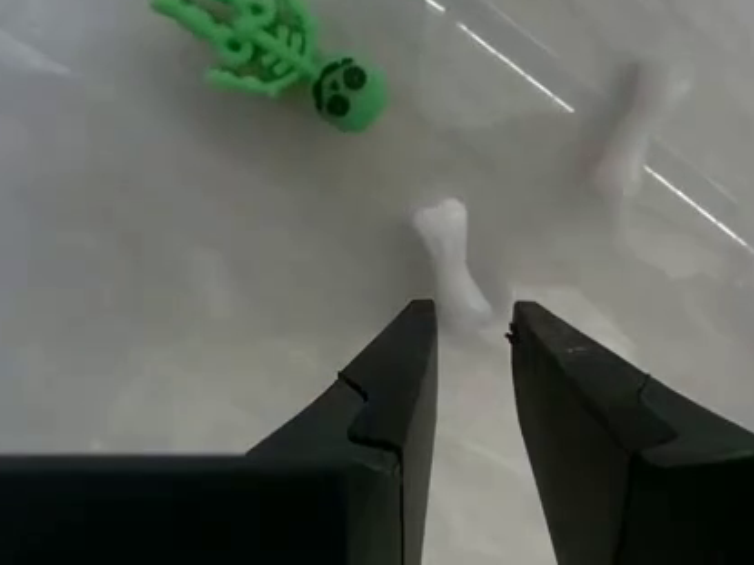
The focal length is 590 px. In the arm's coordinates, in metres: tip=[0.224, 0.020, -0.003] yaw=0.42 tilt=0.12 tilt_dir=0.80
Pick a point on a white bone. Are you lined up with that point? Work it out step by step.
White bone: pixel (453, 257)
Where the gripper would land: (482, 320)
Offset right in the picture ≈ -0.006 m
Offset up in the picture ≈ 0.014 m
Picture right, in the arm's axes = (cos(yaw), sin(yaw)) = (cos(0.42), sin(0.42)) = (0.913, 0.408)
Picture up, in the arm's axes = (-sin(yaw), cos(yaw)) = (-0.408, 0.913)
Move = offset right * picture right + offset up * picture up = -0.006 * (0.913, 0.408) + 0.014 * (-0.408, 0.913) = (-0.011, 0.010) m
Target = tip + move = (0.224, 0.020) + (-0.011, 0.010) = (0.213, 0.030) m
Distance to move = sqrt((-0.011)^2 + 0.010^2) = 0.015 m
Lined up (within 0.02 m)? 0.015 < 0.02, so yes
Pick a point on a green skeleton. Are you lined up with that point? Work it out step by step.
Green skeleton: pixel (275, 42)
Where the gripper would land: (482, 320)
Offset right in the picture ≈ -0.034 m
Offset up in the picture ≈ 0.052 m
Picture right, in the arm's axes = (cos(yaw), sin(yaw)) = (cos(0.42), sin(0.42)) = (0.913, 0.408)
Picture up, in the arm's axes = (-sin(yaw), cos(yaw)) = (-0.408, 0.913)
Move = offset right * picture right + offset up * picture up = -0.034 * (0.913, 0.408) + 0.052 * (-0.408, 0.913) = (-0.052, 0.034) m
Target = tip + move = (0.224, 0.020) + (-0.052, 0.034) = (0.172, 0.054) m
Distance to move = sqrt((-0.052)^2 + 0.034^2) = 0.062 m
Lined up (within 0.02 m)? 0.062 >= 0.02, so no
